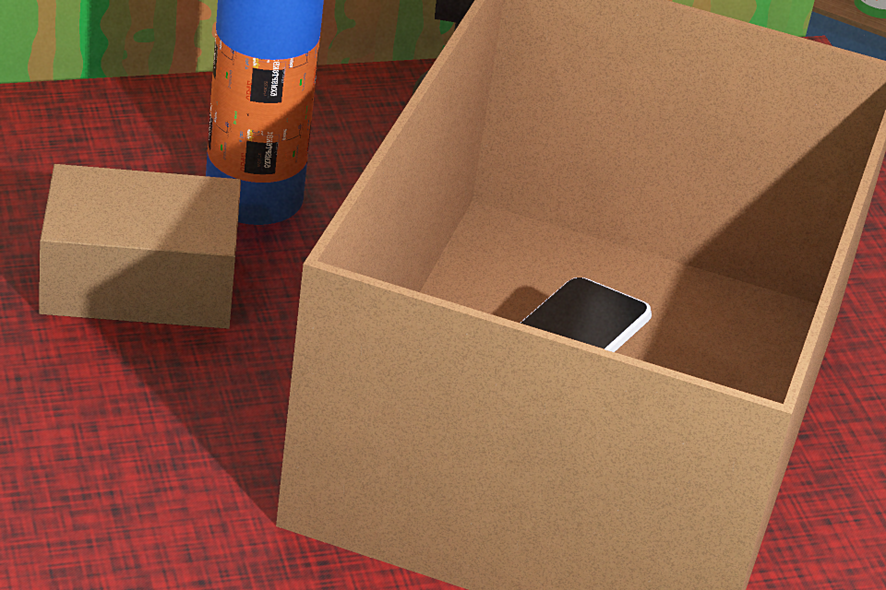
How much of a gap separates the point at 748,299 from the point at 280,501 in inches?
17.39

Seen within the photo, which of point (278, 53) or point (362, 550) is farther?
point (278, 53)

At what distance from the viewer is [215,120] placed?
1.750 metres

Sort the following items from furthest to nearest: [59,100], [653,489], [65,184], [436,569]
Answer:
[59,100] → [65,184] → [436,569] → [653,489]

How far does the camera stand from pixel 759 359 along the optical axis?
5.678 feet

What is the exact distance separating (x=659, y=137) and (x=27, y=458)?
1.716 feet

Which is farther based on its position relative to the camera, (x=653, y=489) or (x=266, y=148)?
(x=266, y=148)

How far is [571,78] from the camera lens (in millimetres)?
1744

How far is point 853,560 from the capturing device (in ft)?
5.193

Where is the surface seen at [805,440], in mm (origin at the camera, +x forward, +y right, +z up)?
(1671, 256, -103)

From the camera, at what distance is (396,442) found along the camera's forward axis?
4.808 feet

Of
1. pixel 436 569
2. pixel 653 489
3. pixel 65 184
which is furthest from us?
pixel 65 184

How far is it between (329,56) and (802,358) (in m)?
0.747

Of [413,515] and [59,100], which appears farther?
[59,100]

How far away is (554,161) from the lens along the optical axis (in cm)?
179.3

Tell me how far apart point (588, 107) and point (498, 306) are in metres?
0.162

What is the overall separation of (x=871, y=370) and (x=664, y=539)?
14.30 inches

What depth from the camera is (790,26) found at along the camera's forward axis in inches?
84.58

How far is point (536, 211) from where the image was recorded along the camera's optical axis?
1825 mm

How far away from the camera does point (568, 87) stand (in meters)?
1.749

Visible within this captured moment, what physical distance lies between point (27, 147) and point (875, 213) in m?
0.673

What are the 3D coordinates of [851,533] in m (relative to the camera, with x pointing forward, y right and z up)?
(1.603, 0.277, -0.162)

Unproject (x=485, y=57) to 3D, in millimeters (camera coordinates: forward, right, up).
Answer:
(1723, 31, 173)
